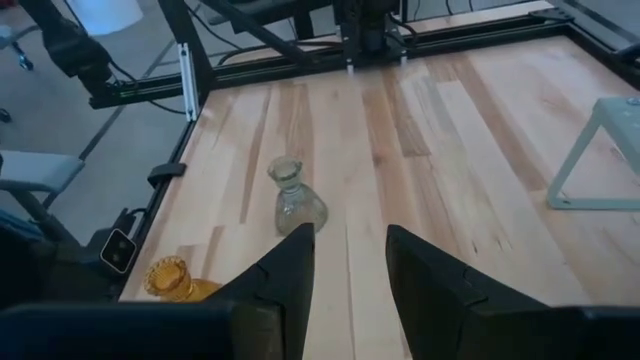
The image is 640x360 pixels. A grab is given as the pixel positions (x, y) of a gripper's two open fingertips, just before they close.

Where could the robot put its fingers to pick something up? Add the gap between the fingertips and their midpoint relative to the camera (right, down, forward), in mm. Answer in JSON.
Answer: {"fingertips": [[257, 190], [325, 179]], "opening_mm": 80, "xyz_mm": [-35, 3, 378]}

